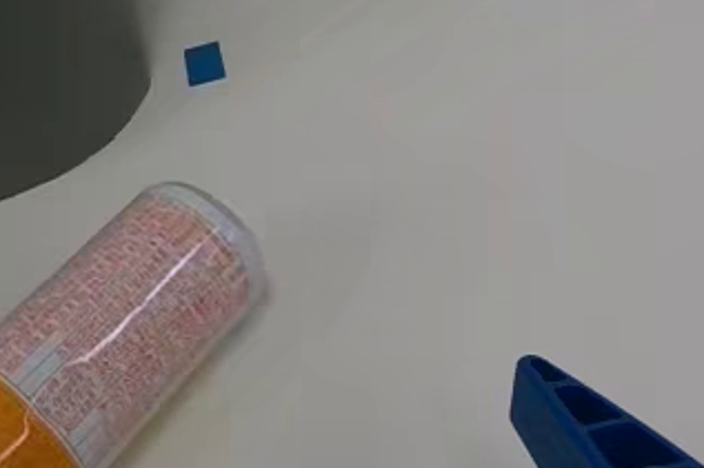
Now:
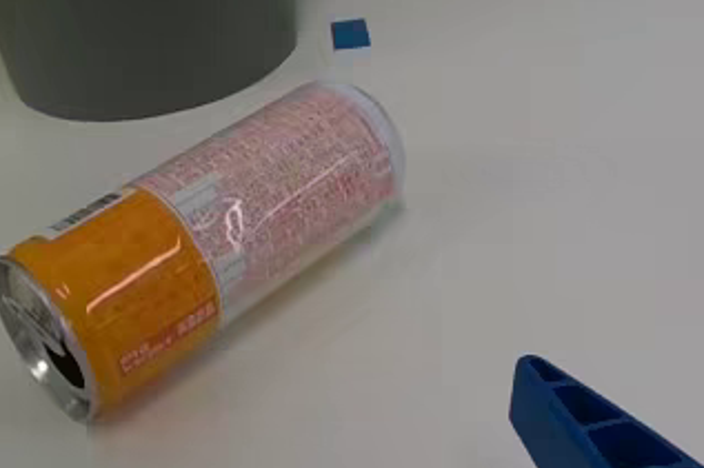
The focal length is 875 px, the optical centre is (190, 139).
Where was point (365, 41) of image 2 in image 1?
[220, 71]
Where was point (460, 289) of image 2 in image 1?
[330, 389]
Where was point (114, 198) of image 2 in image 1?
out of view
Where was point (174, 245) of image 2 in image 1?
[21, 431]
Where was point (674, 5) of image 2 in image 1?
out of view
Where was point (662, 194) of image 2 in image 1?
[520, 240]
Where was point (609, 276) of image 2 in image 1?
[474, 353]
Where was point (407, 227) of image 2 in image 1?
[274, 315]
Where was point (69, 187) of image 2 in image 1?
out of view
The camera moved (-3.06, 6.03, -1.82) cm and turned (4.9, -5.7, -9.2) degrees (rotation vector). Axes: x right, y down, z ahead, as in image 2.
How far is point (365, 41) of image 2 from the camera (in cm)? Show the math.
In image 1: (220, 71)
Lens distortion: small
Corrected for the turn = (220, 71) rotated by (-4.9, 5.7, 9.2) degrees = (312, 158)
Parallax in y = 158 − 41 = 117 px
Pixels from centre = 158 − 139 = 19 px
Depth = (focal length × move down − pixels from centre × move ahead) ÷ parallax = (875 × 6.03 − 19 × (-1.82)) ÷ 117 = (5276.25 − (-34.58)) ÷ 117 = 5310.83 ÷ 117 = 45.4 cm
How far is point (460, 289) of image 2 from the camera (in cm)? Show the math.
In image 1: (330, 389)
Lens distortion: small
Corrected for the turn = (330, 389) rotated by (-4.9, 5.7, 9.2) degrees = (376, 505)
Parallax in y = 505 − 289 = 216 px
Pixels from centre = 505 − 139 = 366 px
Depth = (focal length × move down − pixels from centre × move ahead) ÷ parallax = (875 × 6.03 − 366 × (-1.82)) ÷ 216 = (5276.25 − (-666.12)) ÷ 216 = 5942.37 ÷ 216 = 27.5 cm
